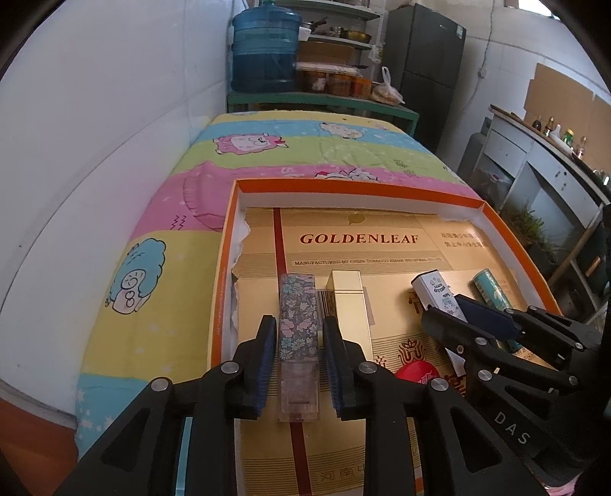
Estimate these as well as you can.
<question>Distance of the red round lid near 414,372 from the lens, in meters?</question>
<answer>0.110 meters.</answer>
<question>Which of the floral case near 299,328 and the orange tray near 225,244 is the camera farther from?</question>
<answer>The orange tray.</answer>
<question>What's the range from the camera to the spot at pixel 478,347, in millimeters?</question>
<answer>86 millimeters.</answer>
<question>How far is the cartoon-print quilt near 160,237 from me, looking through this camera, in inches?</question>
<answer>7.1 inches.</answer>
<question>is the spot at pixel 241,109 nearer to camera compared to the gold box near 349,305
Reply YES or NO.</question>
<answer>NO.</answer>
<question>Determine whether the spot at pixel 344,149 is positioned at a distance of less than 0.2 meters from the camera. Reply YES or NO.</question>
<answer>NO.</answer>
